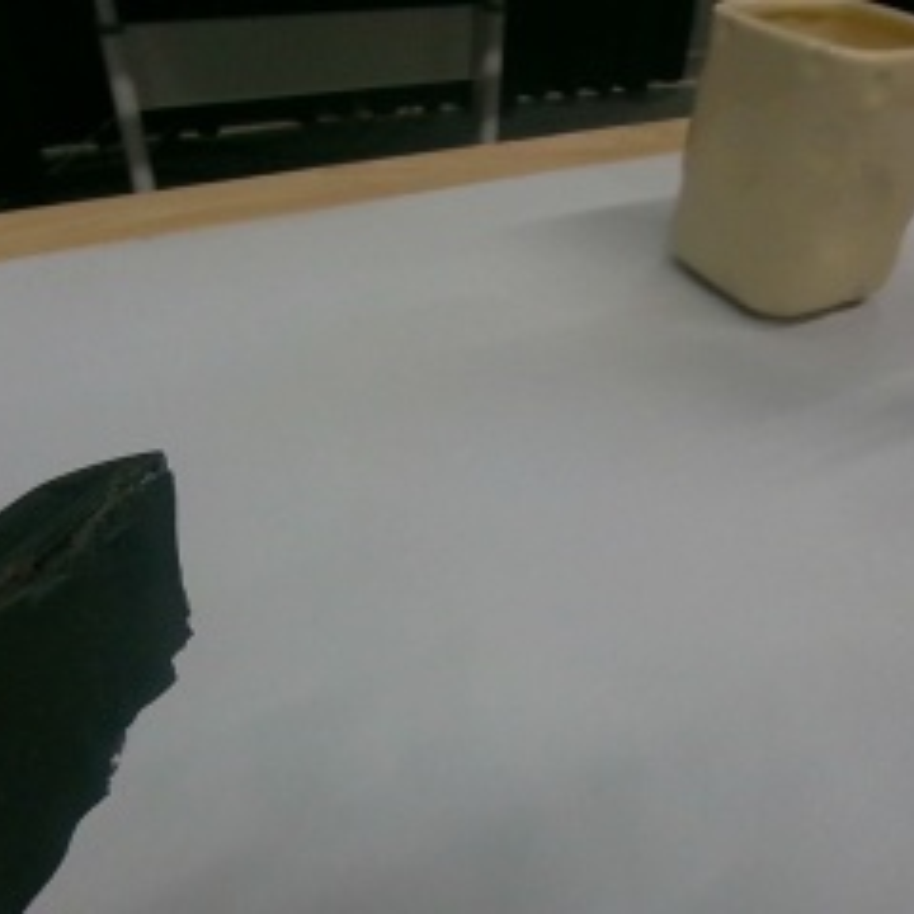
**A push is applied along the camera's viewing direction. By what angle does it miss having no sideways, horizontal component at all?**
49°

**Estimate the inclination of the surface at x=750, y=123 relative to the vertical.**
1°

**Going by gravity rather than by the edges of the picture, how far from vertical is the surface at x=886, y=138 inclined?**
1°

